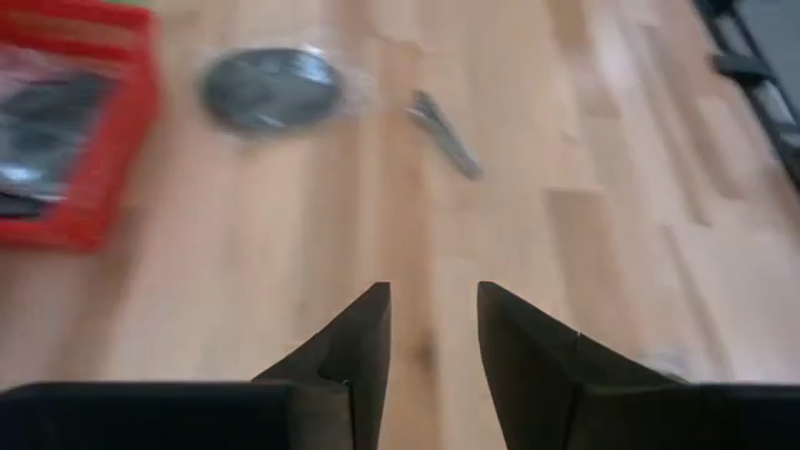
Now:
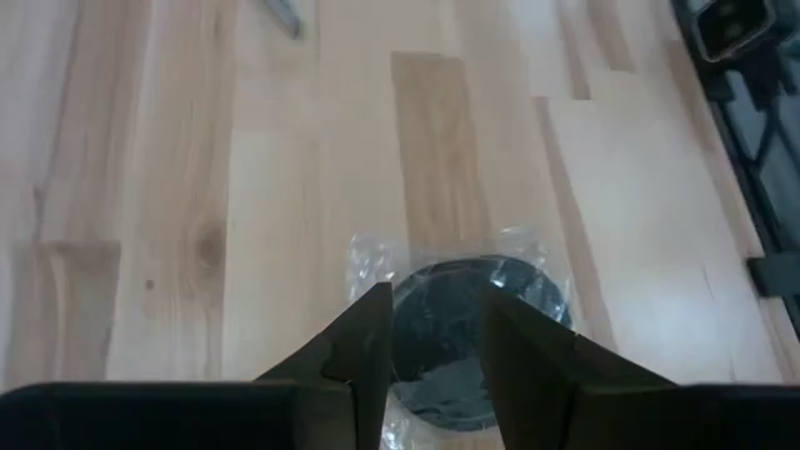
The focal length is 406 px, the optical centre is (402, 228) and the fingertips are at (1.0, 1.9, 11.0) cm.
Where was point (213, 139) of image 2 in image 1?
[421, 263]
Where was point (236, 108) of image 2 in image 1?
[435, 238]
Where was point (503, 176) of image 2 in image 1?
[646, 298]
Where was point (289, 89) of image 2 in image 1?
[470, 221]
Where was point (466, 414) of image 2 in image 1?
out of view
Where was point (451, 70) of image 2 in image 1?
[594, 203]
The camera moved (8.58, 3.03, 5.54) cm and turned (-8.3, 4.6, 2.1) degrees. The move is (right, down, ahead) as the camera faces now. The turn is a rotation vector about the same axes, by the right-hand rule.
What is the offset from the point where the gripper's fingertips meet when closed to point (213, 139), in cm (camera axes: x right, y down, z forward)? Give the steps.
In image 1: (421, 263)
Lens distortion: small
Without the rotation = (421, 263) rotated by (8.3, -4.6, -2.1) degrees = (389, 204)
Shift in x = 389 - 213 = 176 px
Pixels from centre = 389 - 402 = -13 px
Depth = (focal length × move right - pixels from centre × move ahead) / shift = (406 × 8.58 - (-13) × 5.54) / 176 = (3483.48 - (-72.02)) / 176 = 3555.5 / 176 = 20.2 cm
Right of the camera = (x - centre x) × depth / focal length = (213 - 402) × 20.2 / 406 = -9.4 cm
Down from the camera = (y - centre y) × depth / focal length = (139 - 228) × 20.2 / 406 = -4.4 cm
Offset = (right, down, depth) - fingertips = (-9.4, -4.4, 20.2) - (1.0, 1.9, 11.0) = (-10.4, -6.3, 9.2) cm
If I closed now, would that point be between the fingertips? no
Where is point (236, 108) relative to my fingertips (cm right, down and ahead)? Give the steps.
In image 1: (435, 238)
Lens distortion: small
Without the rotation = (435, 238) rotated by (8.3, -4.6, -2.1) degrees = (402, 178)
Shift in x = 402 - 236 = 166 px
Pixels from centre = 402 - 402 = 0 px
Depth = (focal length × move right - pixels from centre × move ahead) / shift = (406 × 8.58 - 0 × 5.54) / 166 = (3483.48 - 0) / 166 = 3483.48 / 166 = 21.0 cm
Right of the camera = (x - centre x) × depth / focal length = (236 - 402) × 21.0 / 406 = -8.6 cm
Down from the camera = (y - centre y) × depth / focal length = (108 - 228) × 21.0 / 406 = -6.2 cm
Offset = (right, down, depth) - fingertips = (-8.6, -6.2, 21.0) - (1.0, 1.9, 11.0) = (-9.6, -8.1, 10.0) cm
If I closed now, would that point be between the fingertips? no
